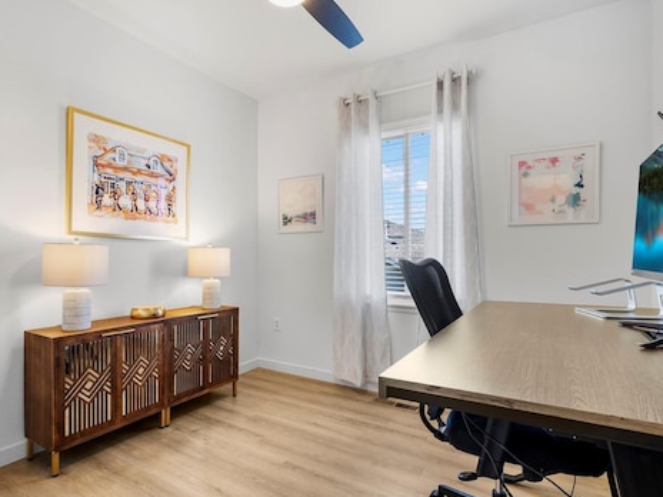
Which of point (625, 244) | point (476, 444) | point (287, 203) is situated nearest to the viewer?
point (476, 444)

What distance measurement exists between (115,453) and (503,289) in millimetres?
2670

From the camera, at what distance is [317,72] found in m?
3.33

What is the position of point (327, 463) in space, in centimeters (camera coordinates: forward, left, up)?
(203, 3, -115)

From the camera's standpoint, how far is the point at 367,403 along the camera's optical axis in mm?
2895

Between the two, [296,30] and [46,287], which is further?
[296,30]

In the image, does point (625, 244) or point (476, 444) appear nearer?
point (476, 444)

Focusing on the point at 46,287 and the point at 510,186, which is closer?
the point at 46,287

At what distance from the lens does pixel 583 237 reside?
8.58 feet

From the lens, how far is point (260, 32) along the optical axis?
2713 millimetres

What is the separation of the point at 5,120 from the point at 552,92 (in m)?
3.32

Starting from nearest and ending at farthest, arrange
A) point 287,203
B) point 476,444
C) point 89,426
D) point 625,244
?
point 476,444 → point 89,426 → point 625,244 → point 287,203

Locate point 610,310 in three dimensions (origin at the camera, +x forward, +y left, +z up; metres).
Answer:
(1.78, -1.21, -0.27)

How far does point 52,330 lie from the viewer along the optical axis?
2006mm

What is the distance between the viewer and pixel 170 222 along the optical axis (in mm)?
2859

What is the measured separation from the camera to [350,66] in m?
3.27

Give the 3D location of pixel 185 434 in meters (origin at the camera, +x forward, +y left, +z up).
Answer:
(2.30, 0.92, -1.16)

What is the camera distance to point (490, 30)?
2.84 m

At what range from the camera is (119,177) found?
250cm

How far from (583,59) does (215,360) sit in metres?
3.23

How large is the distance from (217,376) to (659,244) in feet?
8.57

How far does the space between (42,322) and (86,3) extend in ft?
6.45

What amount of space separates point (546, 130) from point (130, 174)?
284 centimetres
